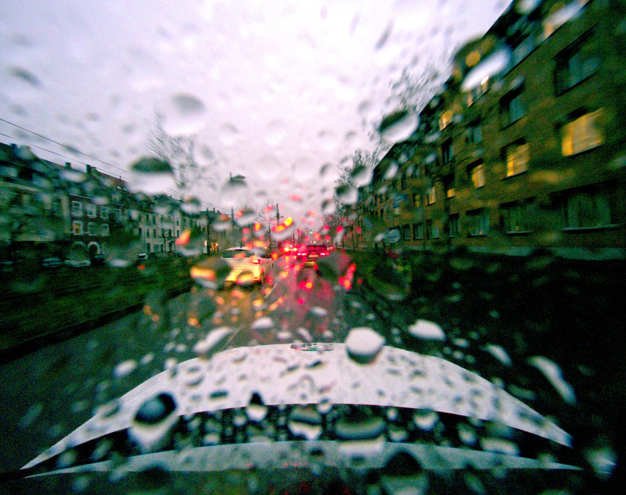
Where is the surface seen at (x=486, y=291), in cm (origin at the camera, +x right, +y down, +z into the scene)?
(461, 114, 710)

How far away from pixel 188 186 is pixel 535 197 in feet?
60.6

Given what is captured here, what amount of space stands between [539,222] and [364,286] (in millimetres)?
12493

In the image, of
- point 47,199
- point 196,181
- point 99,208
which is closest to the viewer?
point 196,181

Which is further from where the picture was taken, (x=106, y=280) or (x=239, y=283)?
(x=106, y=280)

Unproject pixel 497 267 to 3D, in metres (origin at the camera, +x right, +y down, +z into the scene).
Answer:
(7.86, 0.86, 11.44)

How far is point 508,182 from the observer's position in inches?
660

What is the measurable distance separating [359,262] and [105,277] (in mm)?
15568

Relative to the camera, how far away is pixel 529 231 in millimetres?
15726

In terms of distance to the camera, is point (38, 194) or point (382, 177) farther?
point (38, 194)

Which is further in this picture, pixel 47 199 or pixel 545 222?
pixel 47 199

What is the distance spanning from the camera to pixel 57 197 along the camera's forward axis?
38.4m

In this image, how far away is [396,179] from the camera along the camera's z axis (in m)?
8.83

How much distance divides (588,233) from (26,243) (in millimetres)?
54545

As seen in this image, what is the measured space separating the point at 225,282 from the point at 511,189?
17649 millimetres

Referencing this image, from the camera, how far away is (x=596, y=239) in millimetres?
11831

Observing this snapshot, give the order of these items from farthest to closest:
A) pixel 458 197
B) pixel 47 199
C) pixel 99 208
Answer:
pixel 99 208 → pixel 47 199 → pixel 458 197

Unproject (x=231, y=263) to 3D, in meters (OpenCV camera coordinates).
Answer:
(-2.79, 0.53, 9.01)

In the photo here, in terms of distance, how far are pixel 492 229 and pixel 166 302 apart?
20.1 metres

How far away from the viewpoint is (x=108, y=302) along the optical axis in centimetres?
686

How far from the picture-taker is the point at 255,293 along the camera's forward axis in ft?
29.7

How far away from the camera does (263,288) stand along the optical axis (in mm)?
9170

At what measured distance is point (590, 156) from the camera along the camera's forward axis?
11867 millimetres
